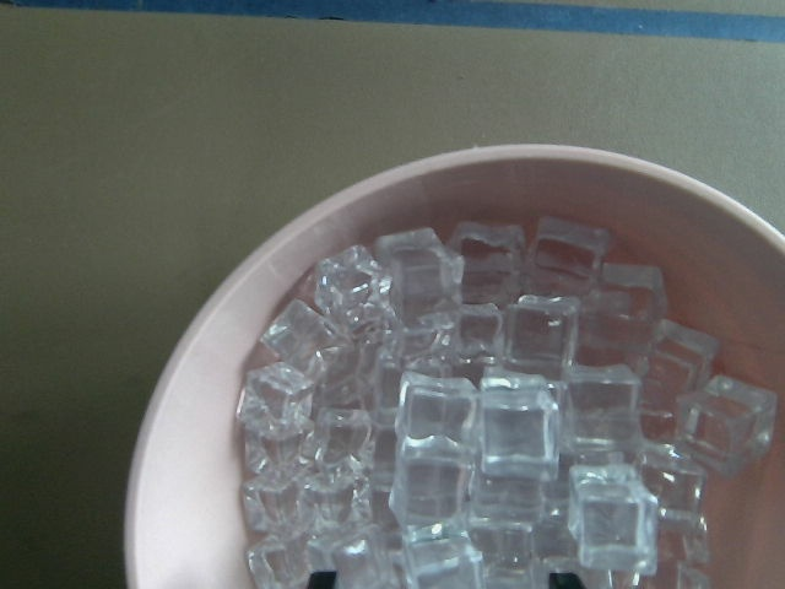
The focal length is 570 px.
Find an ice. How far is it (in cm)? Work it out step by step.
Position in the image: (726, 420)
Edges: (708, 465), (738, 380)
Size in the image = sqrt((738 - 708)^2 + (465 - 380)^2) = 90 px
Actual size: about 3.0 cm
Depth = focal length * actual size / size in the image = 570 * 3.0 / 90 = 19.0 cm
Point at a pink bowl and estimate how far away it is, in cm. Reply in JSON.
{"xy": [720, 257], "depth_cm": 15.8}
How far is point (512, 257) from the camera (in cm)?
18.9
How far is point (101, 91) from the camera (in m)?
0.228
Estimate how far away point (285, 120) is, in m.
0.231
